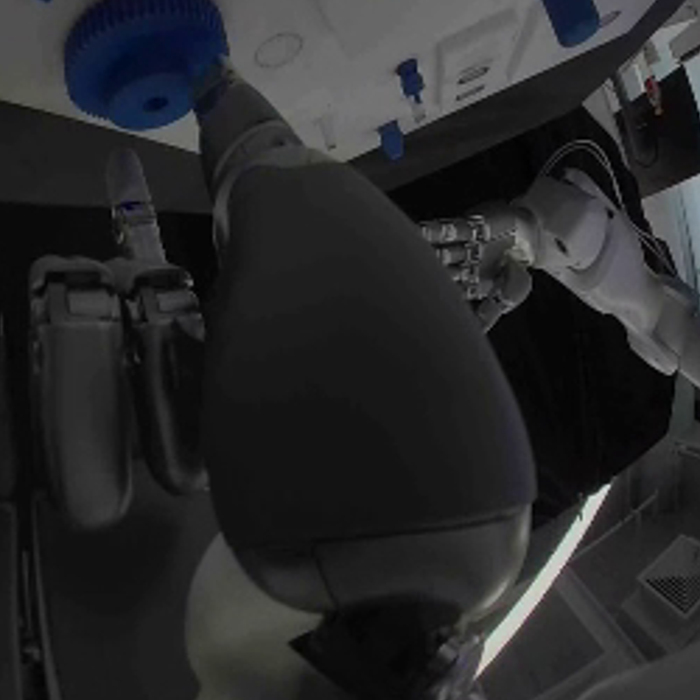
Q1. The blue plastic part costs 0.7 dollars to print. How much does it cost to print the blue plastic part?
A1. It costs 0.7 dollars to print.

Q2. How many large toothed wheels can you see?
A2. There is one large toothed wheel.

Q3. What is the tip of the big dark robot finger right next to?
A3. The fingertip is right next to the blue gear.

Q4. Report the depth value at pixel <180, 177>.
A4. approx. 244mm

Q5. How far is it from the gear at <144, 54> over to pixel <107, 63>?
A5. approx. 12mm

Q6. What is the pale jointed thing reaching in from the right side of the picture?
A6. It is a robot arm with a mechanical hand.

